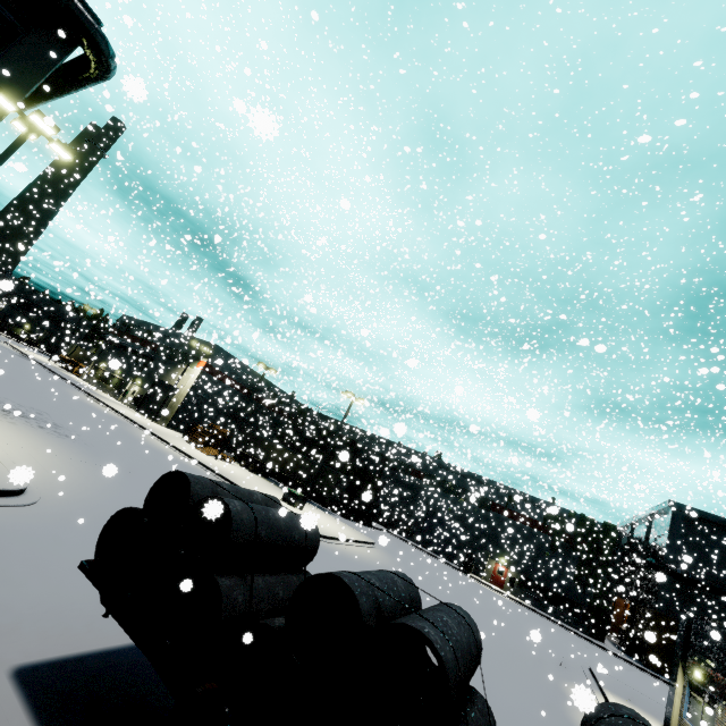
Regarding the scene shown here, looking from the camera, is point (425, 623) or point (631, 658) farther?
point (631, 658)

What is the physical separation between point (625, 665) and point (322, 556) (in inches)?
1248

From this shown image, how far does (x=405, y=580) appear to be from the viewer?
5.07 metres

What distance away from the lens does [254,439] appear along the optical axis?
43594 millimetres

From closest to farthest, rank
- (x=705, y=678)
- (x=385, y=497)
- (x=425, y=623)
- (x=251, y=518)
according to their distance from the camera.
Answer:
(x=425, y=623) → (x=251, y=518) → (x=705, y=678) → (x=385, y=497)

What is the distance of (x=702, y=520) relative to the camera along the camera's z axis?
1454 inches

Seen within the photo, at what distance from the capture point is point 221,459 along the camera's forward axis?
35219mm

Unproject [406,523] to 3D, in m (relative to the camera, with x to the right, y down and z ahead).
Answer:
(5.67, 20.85, 47.16)

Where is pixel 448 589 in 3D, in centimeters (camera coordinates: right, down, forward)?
(625, 1652, 2650)

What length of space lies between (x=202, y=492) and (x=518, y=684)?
15546mm

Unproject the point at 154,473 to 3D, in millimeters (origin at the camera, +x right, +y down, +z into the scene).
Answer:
(-10859, 5770, 18938)

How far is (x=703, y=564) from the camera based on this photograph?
116 feet

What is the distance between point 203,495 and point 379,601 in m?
2.81

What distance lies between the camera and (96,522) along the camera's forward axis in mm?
10266

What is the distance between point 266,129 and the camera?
1621 mm

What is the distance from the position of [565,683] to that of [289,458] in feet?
97.7

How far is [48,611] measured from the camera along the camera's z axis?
612cm

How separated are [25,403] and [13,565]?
18926 mm

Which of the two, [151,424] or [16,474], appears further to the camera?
[151,424]

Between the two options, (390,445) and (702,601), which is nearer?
(702,601)

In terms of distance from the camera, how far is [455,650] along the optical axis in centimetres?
356

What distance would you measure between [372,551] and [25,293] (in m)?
90.2

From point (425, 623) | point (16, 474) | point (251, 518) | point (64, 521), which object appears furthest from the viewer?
point (64, 521)
